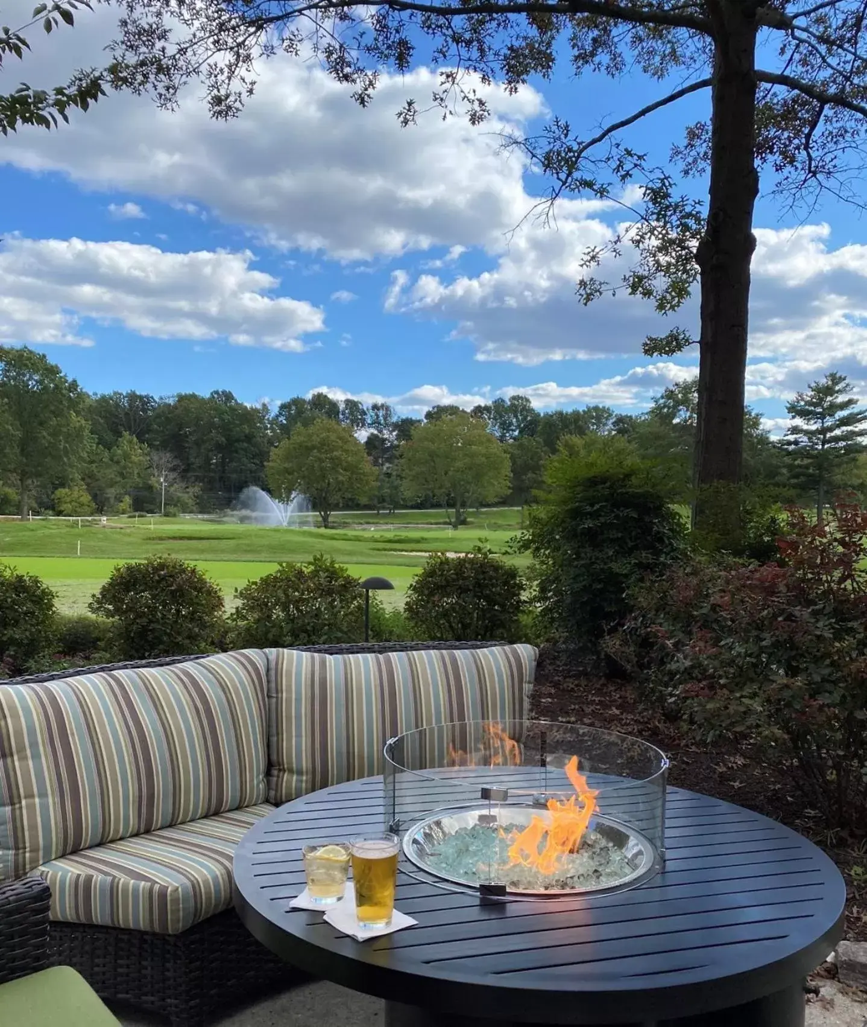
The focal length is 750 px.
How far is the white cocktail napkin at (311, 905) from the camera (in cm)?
128.8
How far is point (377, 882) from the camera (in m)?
1.203
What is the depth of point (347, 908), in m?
1.226
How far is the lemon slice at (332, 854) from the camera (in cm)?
131.4
